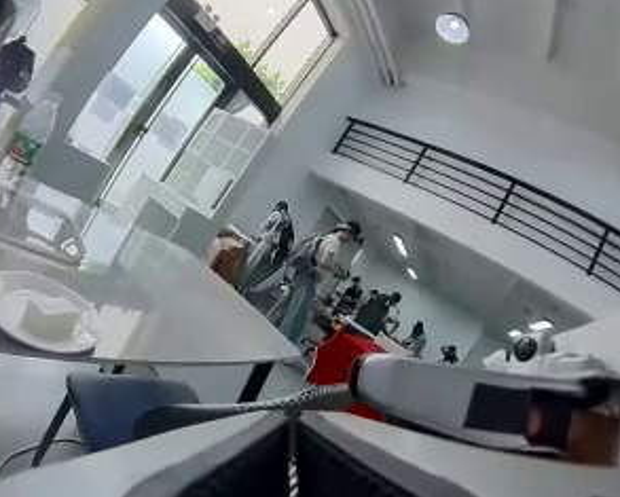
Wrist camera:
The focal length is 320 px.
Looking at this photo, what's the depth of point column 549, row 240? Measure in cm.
402.3
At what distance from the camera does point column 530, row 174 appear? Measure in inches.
168.8
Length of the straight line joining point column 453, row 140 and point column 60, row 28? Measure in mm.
5512
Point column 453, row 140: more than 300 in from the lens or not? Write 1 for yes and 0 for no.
0
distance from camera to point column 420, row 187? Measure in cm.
491.2
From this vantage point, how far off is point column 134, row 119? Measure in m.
3.277
